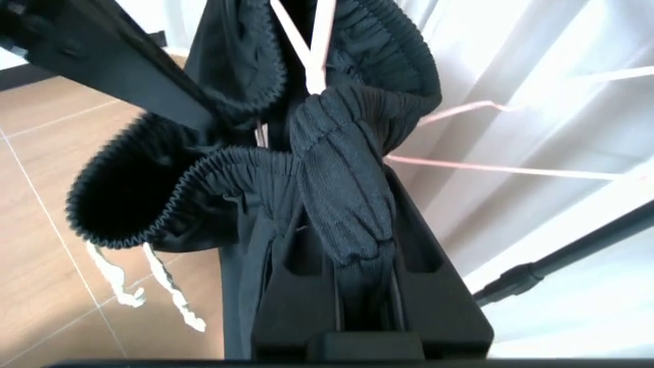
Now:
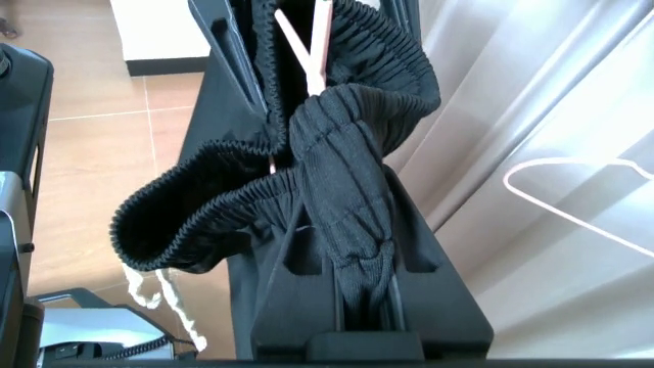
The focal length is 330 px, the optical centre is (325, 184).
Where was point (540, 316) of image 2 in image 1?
[462, 230]
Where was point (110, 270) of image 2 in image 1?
[22, 331]
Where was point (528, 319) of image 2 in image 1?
[454, 235]
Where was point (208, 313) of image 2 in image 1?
[156, 333]
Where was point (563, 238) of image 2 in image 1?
[464, 157]
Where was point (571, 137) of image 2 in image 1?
[448, 62]
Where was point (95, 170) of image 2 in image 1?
out of view
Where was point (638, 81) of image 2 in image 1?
out of view
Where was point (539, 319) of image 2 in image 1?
[461, 233]
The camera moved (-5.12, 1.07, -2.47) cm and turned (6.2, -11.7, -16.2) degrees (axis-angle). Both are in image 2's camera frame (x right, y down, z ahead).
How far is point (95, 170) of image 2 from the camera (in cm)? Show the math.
In image 1: out of view, so can't triangulate
Depth by eye ~ 127.8 cm
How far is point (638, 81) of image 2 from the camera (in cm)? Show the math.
In image 1: out of view, so can't triangulate
Depth by eye ~ 48.2 cm
